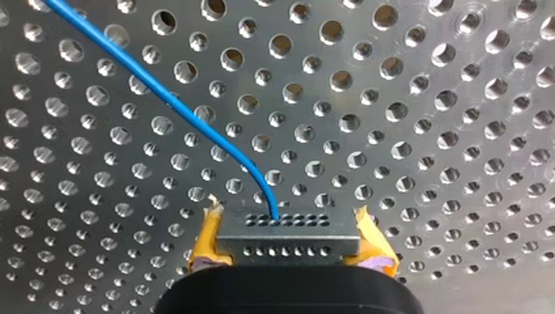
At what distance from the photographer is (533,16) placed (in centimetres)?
14.6

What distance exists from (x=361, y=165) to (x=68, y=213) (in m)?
0.15

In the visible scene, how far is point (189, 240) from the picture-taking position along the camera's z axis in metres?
0.21

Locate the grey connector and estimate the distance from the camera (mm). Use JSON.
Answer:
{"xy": [288, 230], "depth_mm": 112}

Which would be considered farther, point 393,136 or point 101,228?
point 101,228

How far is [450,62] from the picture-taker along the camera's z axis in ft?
0.51

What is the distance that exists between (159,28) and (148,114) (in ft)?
0.13

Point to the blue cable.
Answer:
(168, 98)

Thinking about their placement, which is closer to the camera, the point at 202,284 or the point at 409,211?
the point at 202,284

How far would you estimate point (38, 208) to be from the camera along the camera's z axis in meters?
0.20

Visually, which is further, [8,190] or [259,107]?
[8,190]

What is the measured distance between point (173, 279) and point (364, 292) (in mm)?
180

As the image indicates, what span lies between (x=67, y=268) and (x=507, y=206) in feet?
0.80

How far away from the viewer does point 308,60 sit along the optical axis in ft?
0.52

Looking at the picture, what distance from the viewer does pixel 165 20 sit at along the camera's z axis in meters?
0.15

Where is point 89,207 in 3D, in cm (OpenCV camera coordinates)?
(-9.7, 2.0, 20.3)

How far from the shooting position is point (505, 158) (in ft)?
0.60

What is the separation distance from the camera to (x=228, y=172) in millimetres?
189

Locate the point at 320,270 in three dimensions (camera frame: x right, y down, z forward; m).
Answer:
(0.009, 0.022, 0.084)
